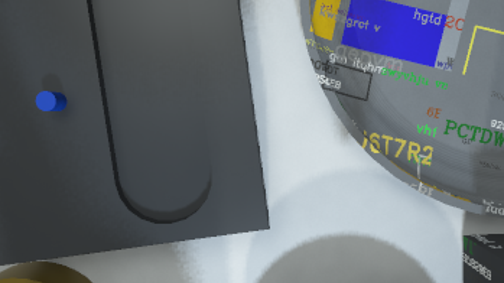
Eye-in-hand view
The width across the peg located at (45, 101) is 0.7 centimetres.
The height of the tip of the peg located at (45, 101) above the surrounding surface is 0.8 centimetres.
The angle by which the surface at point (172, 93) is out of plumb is 90°.
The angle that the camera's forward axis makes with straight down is 4°.
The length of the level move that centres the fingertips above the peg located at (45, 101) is 8.5 centimetres.
